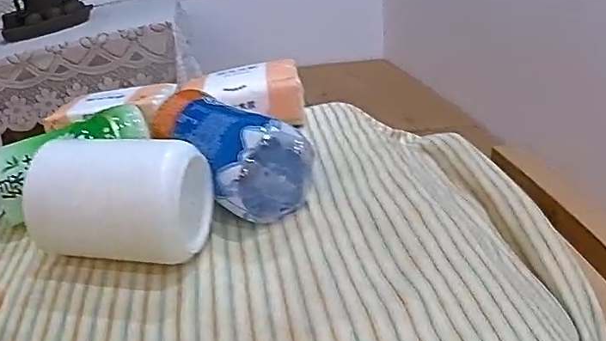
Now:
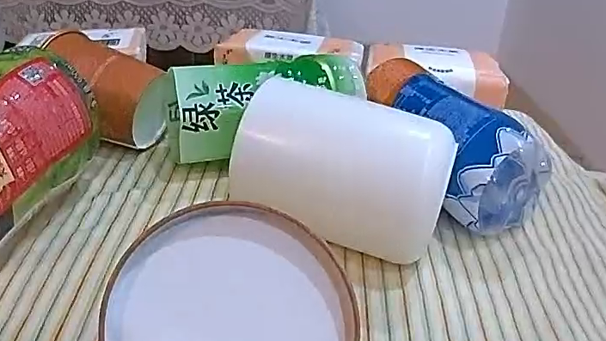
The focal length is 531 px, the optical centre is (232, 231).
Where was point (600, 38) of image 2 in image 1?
[467, 6]
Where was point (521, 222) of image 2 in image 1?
[303, 202]
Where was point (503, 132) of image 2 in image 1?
[247, 131]
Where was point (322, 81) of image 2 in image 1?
[105, 130]
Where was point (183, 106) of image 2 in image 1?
out of view
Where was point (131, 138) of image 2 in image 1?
out of view
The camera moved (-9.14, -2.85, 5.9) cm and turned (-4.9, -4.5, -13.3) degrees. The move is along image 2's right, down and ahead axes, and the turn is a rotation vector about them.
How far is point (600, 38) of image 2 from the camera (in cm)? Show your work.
Match in image 1: (467, 6)
Lens distortion: too large to triangulate
Estimated depth ≈ 100.2 cm
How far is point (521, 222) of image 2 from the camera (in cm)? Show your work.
Match in image 1: (303, 202)
Lens distortion: too large to triangulate
Estimated depth ≈ 27.9 cm
